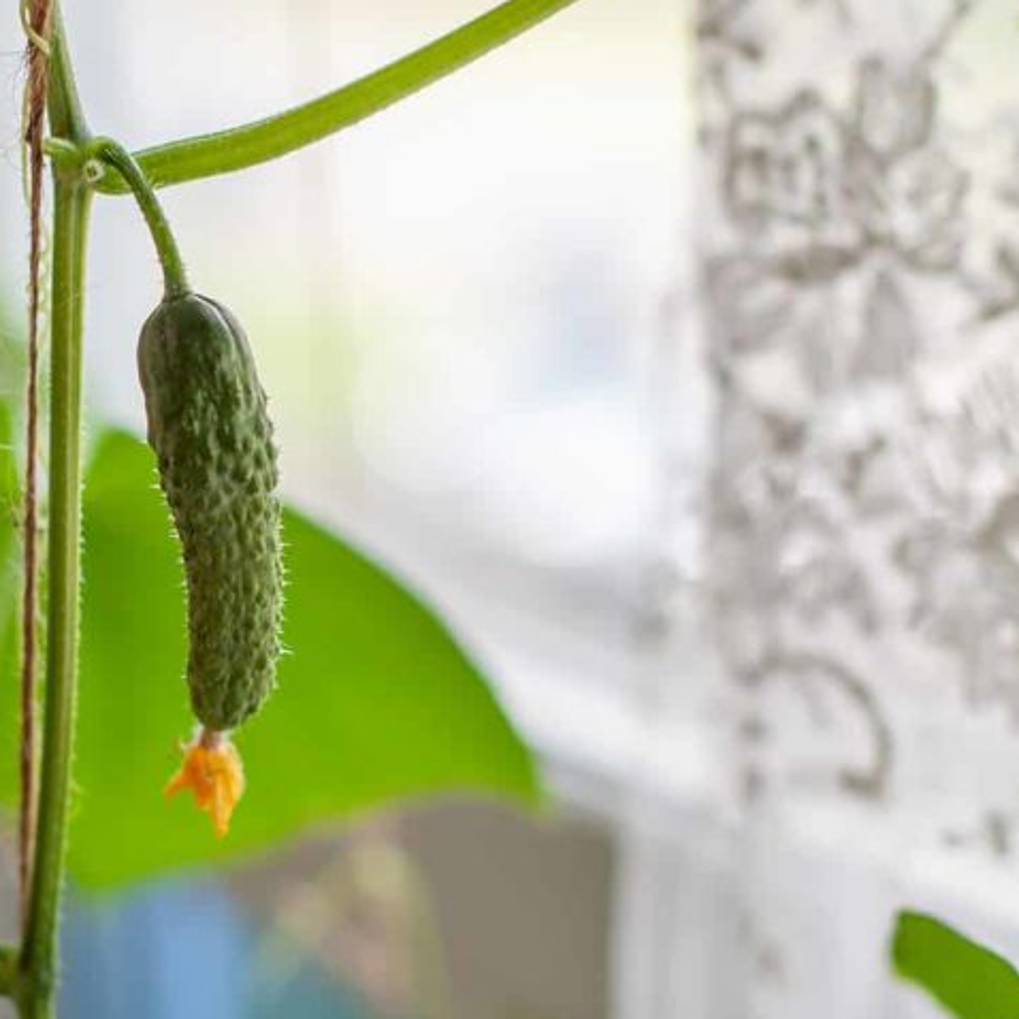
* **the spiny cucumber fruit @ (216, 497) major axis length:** 6.1cm
